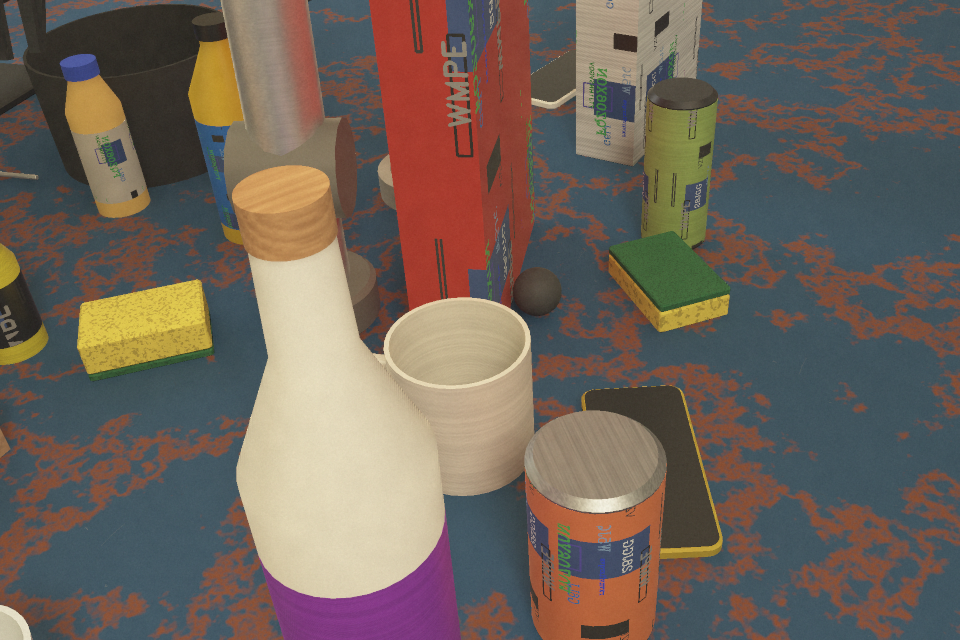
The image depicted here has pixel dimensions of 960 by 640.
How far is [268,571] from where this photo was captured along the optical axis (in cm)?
36.8

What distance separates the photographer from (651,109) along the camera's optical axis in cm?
73.2

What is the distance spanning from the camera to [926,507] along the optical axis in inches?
22.26

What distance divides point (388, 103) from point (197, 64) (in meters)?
0.27

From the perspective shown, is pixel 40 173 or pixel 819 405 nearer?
pixel 819 405

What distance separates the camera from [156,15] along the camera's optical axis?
1036 millimetres

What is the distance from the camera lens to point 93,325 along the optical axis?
70.7 cm

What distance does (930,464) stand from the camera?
0.59 meters

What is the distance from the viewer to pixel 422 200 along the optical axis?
24.26 inches

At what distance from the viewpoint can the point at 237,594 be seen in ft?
1.79

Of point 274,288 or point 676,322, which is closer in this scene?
point 274,288

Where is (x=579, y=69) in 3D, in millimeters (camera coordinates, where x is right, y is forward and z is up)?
(92, 890, 231)

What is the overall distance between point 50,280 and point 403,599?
22.89 inches

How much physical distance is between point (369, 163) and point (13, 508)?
479mm

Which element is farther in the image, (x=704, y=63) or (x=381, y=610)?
(x=704, y=63)

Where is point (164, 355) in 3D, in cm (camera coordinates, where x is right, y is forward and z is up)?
(-23.3, 71.1, -2.6)

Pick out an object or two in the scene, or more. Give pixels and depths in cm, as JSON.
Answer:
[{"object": "bottle", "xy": [103, 139], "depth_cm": 85.5}]

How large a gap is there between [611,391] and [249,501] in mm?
350
